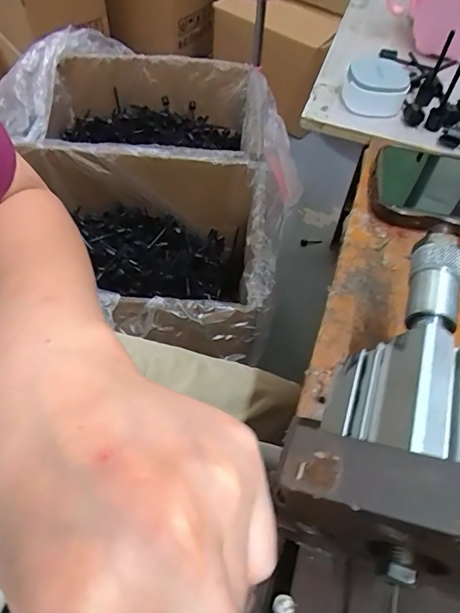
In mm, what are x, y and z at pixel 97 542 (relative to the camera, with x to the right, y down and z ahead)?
(-27, 49, 94)

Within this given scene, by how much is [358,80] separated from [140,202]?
532 millimetres

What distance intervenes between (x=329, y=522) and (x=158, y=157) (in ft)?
2.352

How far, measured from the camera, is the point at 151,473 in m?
0.108

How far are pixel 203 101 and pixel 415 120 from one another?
0.732 metres

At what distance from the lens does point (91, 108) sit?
107.2 centimetres

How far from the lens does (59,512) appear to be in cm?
10.0

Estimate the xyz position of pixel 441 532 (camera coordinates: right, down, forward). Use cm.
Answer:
(5.4, 5.7, 11.5)

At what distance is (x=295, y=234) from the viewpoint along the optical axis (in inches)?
49.70

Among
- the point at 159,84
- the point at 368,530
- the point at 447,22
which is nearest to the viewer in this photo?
the point at 368,530

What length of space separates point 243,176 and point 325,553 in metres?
0.670

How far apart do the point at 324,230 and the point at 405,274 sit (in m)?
0.995

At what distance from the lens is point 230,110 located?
1022 millimetres

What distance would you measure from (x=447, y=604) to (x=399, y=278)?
187mm

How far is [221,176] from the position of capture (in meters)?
0.777

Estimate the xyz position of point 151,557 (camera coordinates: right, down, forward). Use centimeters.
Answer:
(-1.6, 5.1, 9.2)

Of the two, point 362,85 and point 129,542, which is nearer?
point 129,542

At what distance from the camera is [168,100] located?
987 mm

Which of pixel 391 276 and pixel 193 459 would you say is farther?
pixel 391 276

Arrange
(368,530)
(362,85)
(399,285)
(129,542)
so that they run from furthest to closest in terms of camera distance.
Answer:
(362,85)
(399,285)
(368,530)
(129,542)

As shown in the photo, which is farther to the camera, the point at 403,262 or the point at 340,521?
the point at 403,262

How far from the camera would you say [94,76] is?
3.335 feet

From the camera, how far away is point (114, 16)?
173.7 centimetres
